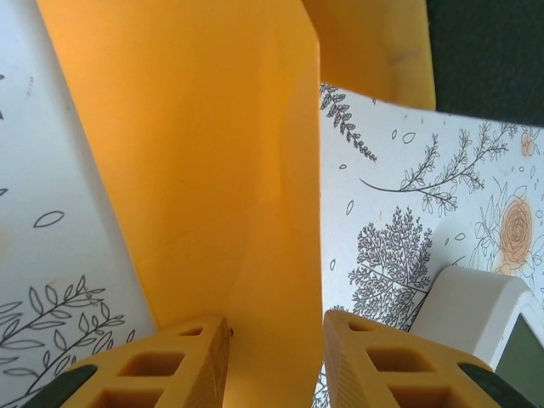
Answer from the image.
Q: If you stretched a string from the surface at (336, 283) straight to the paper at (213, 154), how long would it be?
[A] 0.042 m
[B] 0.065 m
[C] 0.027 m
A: [B] 0.065 m
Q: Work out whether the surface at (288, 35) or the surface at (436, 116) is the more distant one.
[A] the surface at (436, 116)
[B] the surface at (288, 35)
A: [A] the surface at (436, 116)
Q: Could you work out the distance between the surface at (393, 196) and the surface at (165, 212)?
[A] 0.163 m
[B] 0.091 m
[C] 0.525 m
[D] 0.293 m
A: [B] 0.091 m
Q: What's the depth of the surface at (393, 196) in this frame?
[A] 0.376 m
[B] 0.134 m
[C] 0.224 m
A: [B] 0.134 m
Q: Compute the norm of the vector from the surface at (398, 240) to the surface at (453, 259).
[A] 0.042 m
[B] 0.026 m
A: [A] 0.042 m
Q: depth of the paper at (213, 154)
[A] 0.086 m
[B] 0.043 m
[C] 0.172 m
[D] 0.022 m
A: [A] 0.086 m
